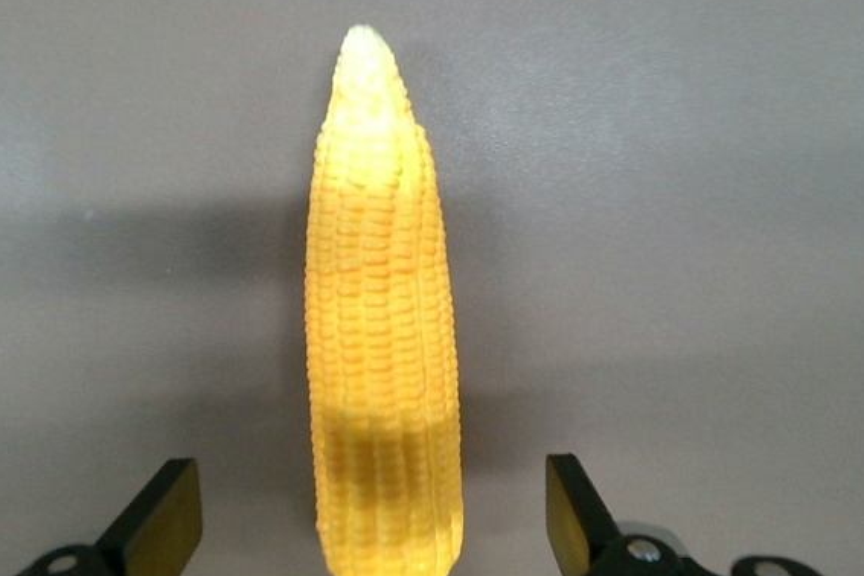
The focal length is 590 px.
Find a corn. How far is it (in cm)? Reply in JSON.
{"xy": [377, 281], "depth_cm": 16.7}
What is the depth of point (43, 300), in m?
0.212
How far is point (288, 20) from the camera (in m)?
0.201
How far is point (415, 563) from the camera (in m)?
0.176
